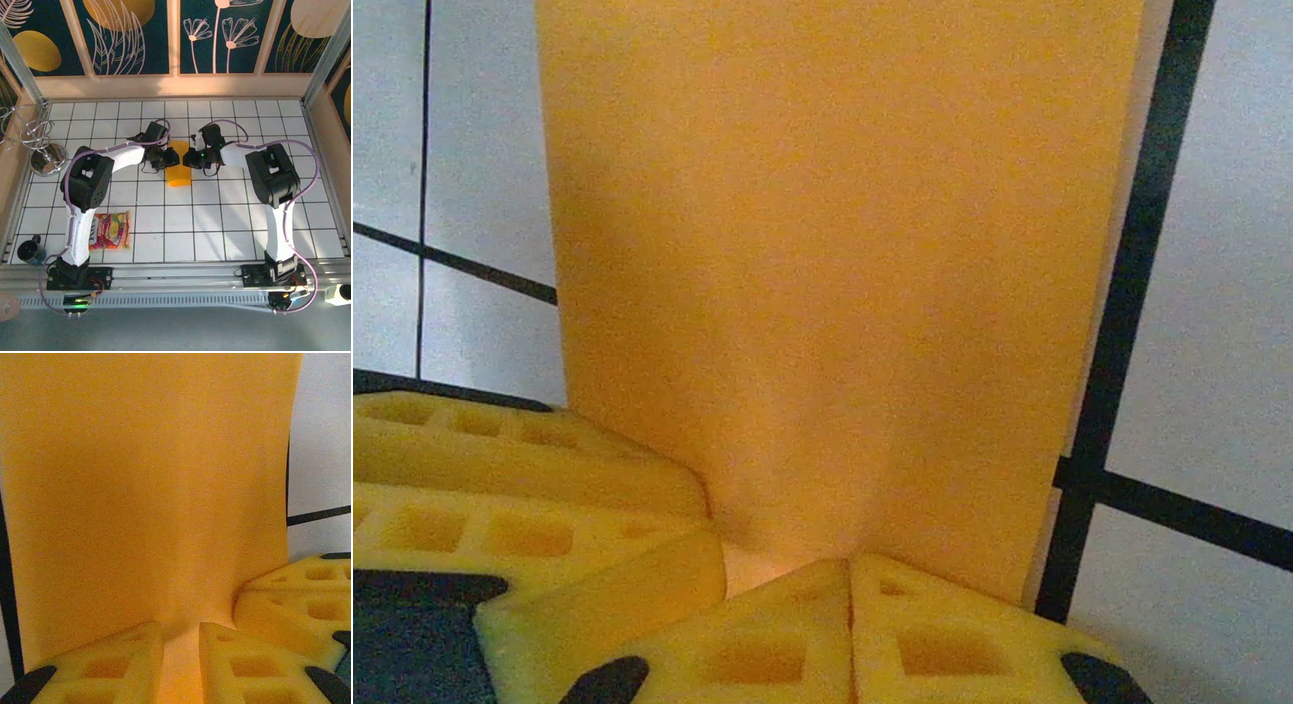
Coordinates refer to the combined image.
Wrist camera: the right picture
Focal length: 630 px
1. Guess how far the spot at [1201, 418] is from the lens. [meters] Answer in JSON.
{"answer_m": 0.065}
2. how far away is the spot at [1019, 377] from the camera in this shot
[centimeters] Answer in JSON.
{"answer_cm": 7.7}
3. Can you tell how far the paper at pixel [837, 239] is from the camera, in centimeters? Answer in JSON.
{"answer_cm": 9.2}
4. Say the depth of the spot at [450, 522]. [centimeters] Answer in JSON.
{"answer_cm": 8.3}
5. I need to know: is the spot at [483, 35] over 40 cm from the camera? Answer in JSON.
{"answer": false}
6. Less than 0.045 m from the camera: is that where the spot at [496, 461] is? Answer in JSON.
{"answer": false}
